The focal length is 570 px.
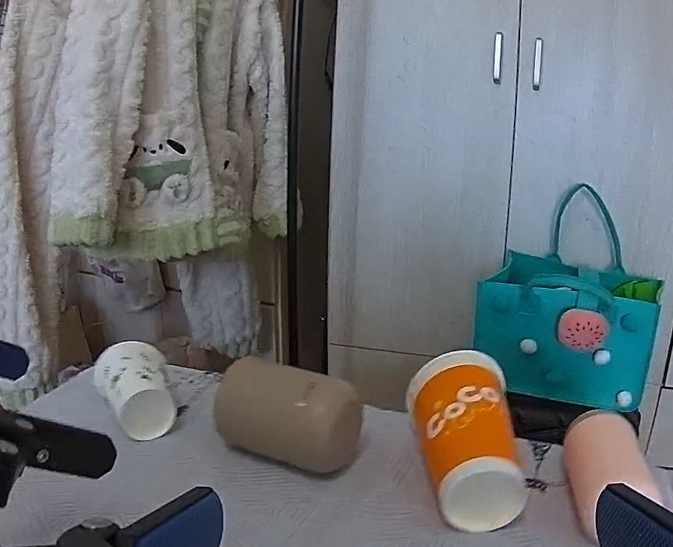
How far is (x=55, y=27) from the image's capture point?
3.120ft

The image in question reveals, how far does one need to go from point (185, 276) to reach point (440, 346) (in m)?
0.559

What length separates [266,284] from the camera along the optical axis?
135.9 cm

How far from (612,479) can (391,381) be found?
2.854ft

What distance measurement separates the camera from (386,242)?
114.2 cm

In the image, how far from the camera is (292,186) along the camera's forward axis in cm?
107.0

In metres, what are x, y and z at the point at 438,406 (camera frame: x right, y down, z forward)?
(0.077, 0.100, 0.426)

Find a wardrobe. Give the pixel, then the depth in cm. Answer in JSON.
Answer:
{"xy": [596, 90], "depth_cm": 95.2}

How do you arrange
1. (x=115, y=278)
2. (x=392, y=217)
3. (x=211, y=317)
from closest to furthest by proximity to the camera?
(x=392, y=217)
(x=211, y=317)
(x=115, y=278)

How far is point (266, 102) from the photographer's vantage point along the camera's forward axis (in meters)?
1.096

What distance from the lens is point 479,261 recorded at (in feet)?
3.566

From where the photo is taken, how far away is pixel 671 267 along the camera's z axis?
964 millimetres

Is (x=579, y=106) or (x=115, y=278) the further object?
(x=115, y=278)

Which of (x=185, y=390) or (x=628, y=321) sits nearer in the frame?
(x=185, y=390)

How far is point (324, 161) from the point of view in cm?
136.5

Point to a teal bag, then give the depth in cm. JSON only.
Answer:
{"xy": [568, 328], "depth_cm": 84.1}

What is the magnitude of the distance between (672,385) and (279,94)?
3.158 feet

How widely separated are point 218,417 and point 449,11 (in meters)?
0.881

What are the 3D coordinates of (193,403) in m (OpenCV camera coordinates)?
(-0.142, 0.124, 0.549)
